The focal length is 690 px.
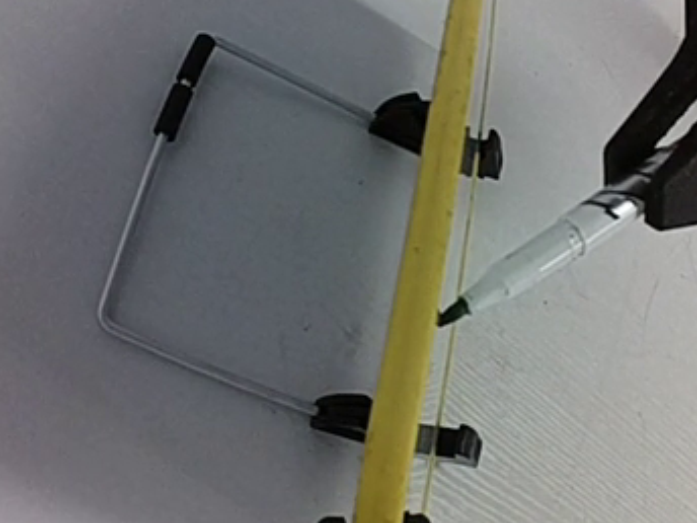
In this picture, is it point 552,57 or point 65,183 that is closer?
point 65,183

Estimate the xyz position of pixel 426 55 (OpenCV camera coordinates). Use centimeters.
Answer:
(4.6, -12.2, 39.7)

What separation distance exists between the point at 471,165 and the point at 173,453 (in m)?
0.214

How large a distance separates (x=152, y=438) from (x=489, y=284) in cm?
17.0

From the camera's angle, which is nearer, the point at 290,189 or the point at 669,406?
the point at 290,189

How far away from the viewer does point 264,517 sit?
0.266m

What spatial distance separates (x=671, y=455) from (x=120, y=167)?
34.2 centimetres

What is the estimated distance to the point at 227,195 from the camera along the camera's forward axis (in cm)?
30.9

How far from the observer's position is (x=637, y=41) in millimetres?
518

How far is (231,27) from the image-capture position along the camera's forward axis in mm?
342

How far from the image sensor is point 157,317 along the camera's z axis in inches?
10.88

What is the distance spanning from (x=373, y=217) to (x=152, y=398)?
0.458ft

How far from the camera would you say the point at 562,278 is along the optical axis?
0.381 metres

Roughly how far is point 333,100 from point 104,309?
0.531 ft

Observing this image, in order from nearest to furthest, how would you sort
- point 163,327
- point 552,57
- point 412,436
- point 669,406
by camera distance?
point 412,436 → point 163,327 → point 669,406 → point 552,57

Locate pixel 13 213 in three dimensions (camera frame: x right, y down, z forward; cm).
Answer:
(-13.9, -1.7, 26.2)

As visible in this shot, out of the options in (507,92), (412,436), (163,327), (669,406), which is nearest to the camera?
(412,436)

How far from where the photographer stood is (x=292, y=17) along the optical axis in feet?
1.189

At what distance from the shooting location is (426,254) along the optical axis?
9.1cm

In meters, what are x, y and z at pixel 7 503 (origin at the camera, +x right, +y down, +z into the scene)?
(-0.126, 0.092, 0.225)

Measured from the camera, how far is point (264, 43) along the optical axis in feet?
1.141

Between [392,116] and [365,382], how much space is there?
143 millimetres

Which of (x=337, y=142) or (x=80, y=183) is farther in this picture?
(x=337, y=142)
